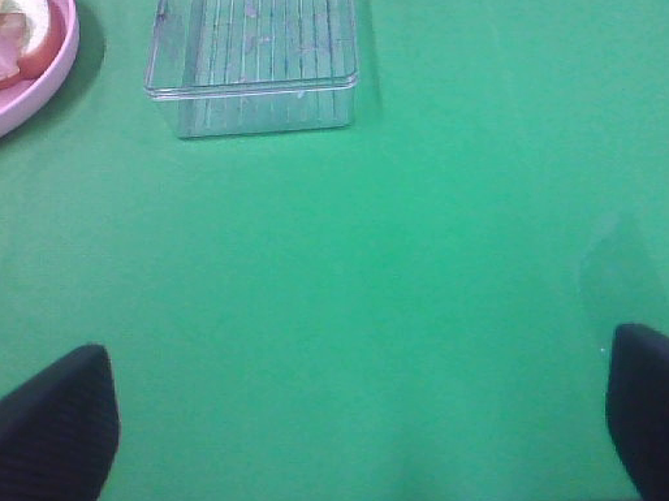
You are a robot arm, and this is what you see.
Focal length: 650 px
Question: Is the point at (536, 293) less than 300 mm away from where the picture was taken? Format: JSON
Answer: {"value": false}

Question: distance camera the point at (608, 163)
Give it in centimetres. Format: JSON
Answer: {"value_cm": 41.0}

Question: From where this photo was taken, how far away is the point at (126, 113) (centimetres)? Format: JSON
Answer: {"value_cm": 44.5}

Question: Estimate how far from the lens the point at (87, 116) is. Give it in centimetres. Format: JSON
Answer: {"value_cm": 44.5}

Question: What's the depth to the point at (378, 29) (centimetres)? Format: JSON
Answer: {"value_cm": 48.1}

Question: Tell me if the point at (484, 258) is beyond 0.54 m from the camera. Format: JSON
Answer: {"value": false}

